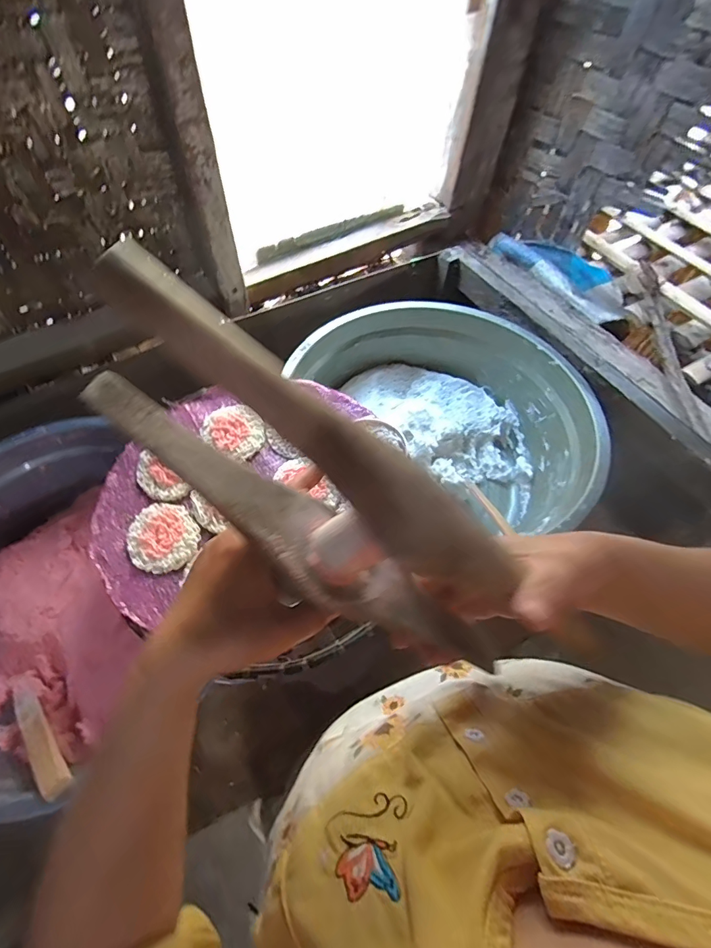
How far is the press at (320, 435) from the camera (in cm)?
21.7
